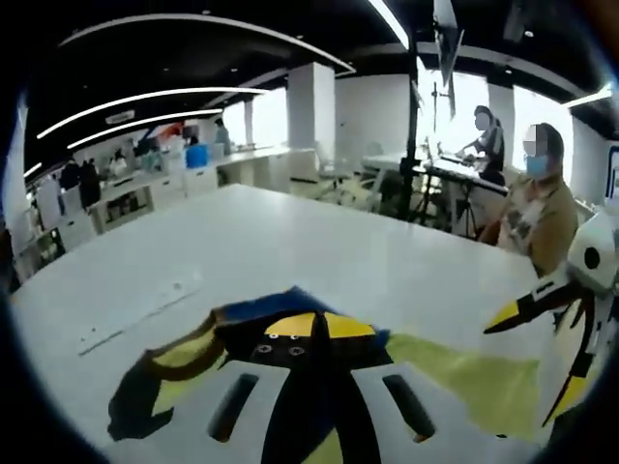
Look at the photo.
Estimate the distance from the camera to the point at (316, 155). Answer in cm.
318.9 cm

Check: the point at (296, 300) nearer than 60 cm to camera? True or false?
true

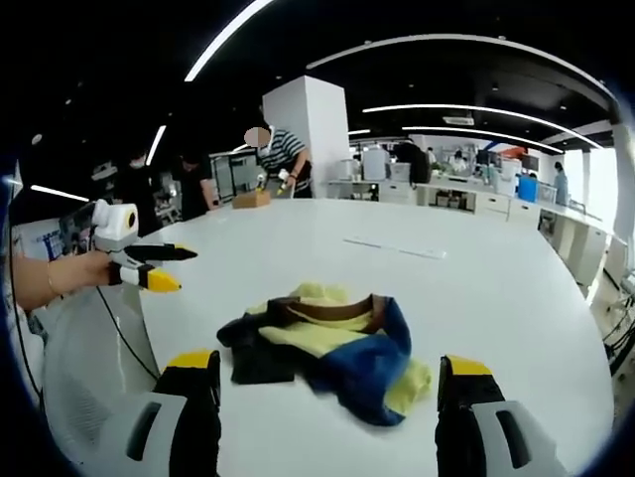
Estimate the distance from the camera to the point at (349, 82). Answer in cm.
306.6 cm

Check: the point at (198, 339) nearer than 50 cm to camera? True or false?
true

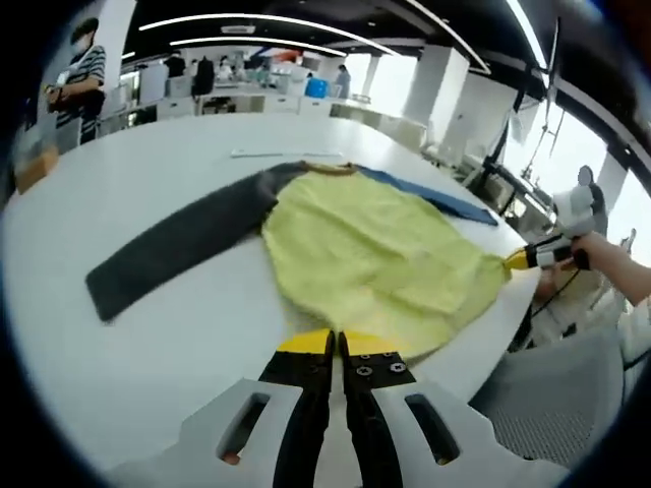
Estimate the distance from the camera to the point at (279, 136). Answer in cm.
58.5 cm

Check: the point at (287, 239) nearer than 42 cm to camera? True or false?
true

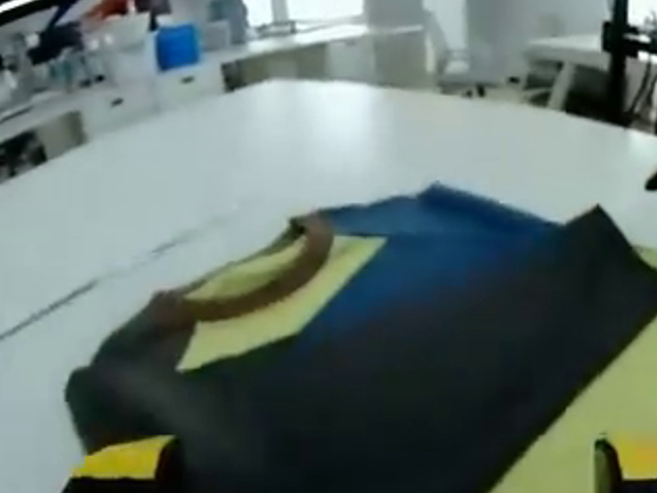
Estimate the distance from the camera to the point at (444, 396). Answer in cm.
17.3 cm

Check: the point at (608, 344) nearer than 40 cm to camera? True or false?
true

